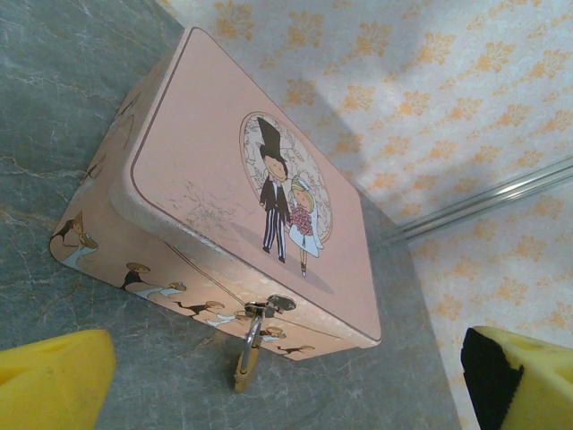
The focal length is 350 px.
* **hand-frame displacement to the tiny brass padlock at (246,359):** Left by 3cm; down by 12cm; forward by 10cm.
